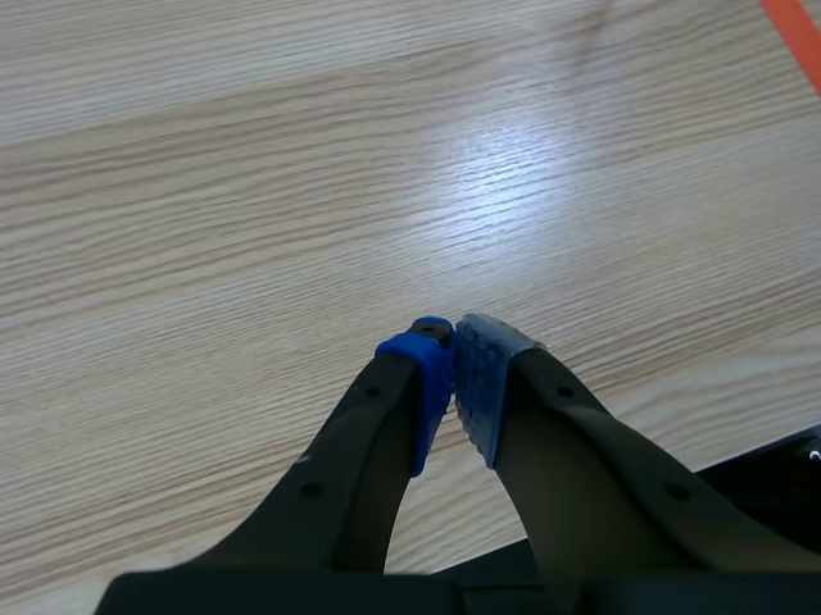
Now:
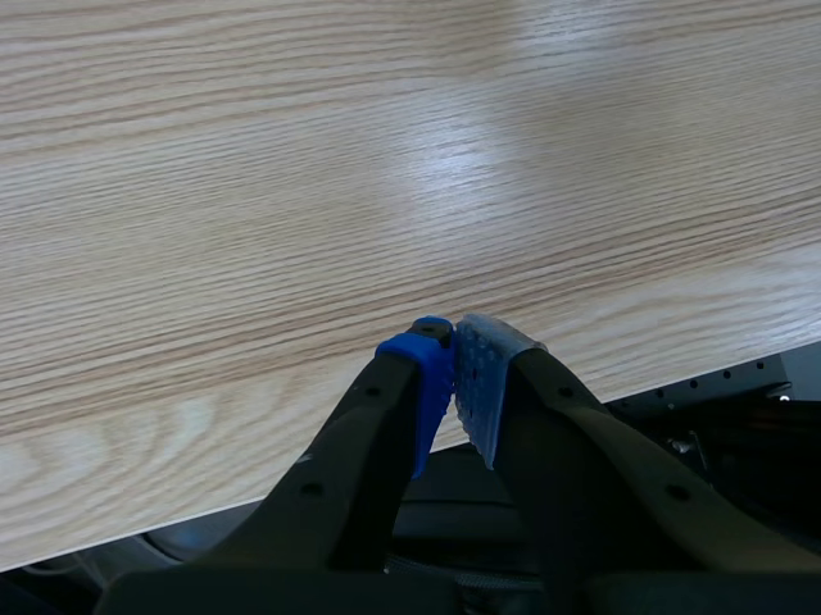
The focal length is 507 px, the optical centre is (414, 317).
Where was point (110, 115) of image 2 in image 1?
[169, 267]
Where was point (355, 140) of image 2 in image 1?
[383, 270]
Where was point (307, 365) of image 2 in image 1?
hidden
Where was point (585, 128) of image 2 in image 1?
[587, 240]
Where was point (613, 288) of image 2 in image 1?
[629, 385]
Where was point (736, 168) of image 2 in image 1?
[729, 263]
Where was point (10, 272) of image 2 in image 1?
[88, 414]
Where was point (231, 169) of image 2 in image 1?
[275, 306]
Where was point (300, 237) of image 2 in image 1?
[340, 362]
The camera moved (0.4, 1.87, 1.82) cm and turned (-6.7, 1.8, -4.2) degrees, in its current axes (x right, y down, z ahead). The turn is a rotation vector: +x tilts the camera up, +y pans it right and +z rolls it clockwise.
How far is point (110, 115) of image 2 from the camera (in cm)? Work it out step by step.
In image 1: (169, 267)
Lens distortion: small
With the camera's turn undone = (169, 267) rotated by (6.7, -1.8, 4.2) degrees = (150, 186)
Parallax in y = 186 - 115 = 71 px
Pixels from centre = 186 - 317 = -131 px
Depth = (focal length * move down - pixels from centre * move ahead) / parallax = (507 * 1.87 - (-131) * 1.82) / 71 = (948.09 - (-238.42)) / 71 = 1186.51 / 71 = 16.7 cm
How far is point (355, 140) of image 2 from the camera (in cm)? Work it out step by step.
In image 1: (383, 270)
Lens distortion: small
With the camera's turn undone = (383, 270) rotated by (6.7, -1.8, 4.2) degrees = (372, 206)
Parallax in y = 206 - 140 = 66 px
Pixels from centre = 206 - 317 = -111 px
Depth = (focal length * move down - pixels from centre * move ahead) / parallax = (507 * 1.87 - (-111) * 1.82) / 66 = (948.09 - (-202.02)) / 66 = 1150.11 / 66 = 17.4 cm
